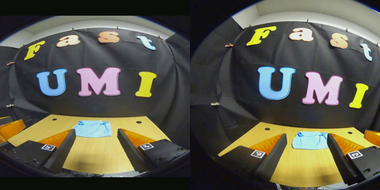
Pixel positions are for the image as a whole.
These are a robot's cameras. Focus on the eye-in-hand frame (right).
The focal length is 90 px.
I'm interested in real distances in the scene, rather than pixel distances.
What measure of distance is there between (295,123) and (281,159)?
0.485 m

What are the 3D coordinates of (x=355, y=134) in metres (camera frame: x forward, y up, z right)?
(0.536, -0.457, 0.654)

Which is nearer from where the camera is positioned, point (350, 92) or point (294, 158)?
point (294, 158)

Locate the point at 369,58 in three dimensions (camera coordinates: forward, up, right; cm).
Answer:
(49.9, 48.7, 87.4)

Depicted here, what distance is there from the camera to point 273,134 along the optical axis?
0.660m

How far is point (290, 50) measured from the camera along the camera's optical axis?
0.667 metres

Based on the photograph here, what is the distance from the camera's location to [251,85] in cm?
75.5

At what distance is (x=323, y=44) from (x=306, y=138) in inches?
37.92

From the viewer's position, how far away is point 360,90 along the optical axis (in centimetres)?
58.8

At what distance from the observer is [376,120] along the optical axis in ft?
1.658

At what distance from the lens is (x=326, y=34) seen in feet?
1.903

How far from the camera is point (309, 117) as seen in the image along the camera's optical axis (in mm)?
756

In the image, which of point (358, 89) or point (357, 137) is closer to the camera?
point (357, 137)

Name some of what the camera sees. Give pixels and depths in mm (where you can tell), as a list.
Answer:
- black cloth wall [303,60]: 662 mm
- wooden table [303,166]

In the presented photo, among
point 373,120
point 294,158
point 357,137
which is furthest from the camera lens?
point 373,120

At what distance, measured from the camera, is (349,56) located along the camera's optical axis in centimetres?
56.8

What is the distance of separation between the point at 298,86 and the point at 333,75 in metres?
0.327

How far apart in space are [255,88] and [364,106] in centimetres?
113.2
